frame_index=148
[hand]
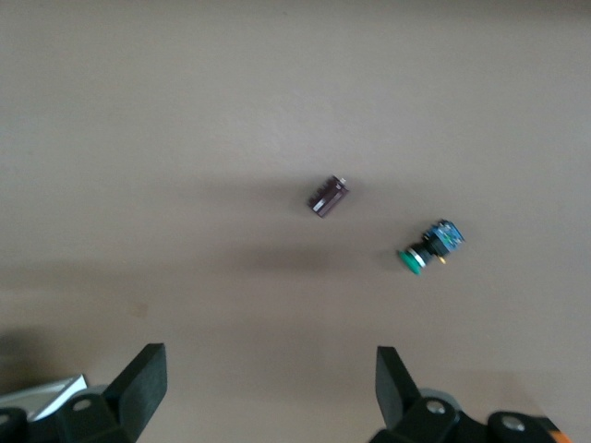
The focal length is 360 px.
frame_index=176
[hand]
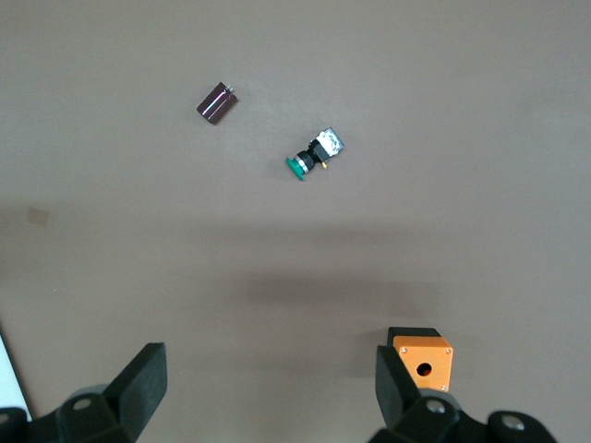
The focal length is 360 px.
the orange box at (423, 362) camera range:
509 mm
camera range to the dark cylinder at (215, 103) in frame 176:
483 mm
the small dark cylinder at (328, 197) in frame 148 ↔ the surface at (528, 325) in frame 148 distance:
346 mm
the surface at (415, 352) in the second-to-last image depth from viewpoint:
518 mm
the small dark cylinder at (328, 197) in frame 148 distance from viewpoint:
456 mm
